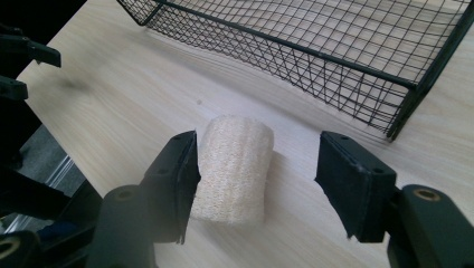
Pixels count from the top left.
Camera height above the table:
21.0 centimetres.
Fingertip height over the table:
10.8 centimetres.
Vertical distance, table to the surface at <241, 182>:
5.5 centimetres.
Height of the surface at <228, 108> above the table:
0.0 centimetres.
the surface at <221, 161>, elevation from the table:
6.1 centimetres.
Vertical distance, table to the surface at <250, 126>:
5.1 centimetres.
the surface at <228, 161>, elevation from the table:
5.9 centimetres.
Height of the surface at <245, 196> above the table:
5.3 centimetres.
